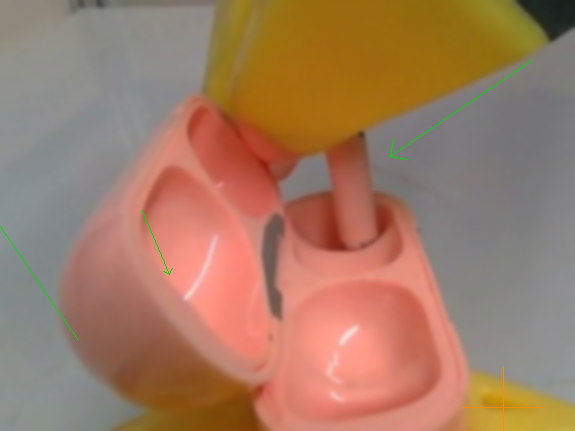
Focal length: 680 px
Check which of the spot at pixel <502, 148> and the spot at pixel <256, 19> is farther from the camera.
spot at pixel <502, 148>

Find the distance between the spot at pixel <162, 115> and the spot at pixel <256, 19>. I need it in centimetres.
42.7

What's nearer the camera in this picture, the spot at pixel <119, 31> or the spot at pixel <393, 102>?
spot at pixel <393, 102>

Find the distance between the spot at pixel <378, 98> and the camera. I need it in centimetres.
8.7

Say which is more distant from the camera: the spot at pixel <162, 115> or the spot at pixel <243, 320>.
spot at pixel <162, 115>

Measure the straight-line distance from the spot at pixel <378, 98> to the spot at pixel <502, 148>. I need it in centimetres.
32.0

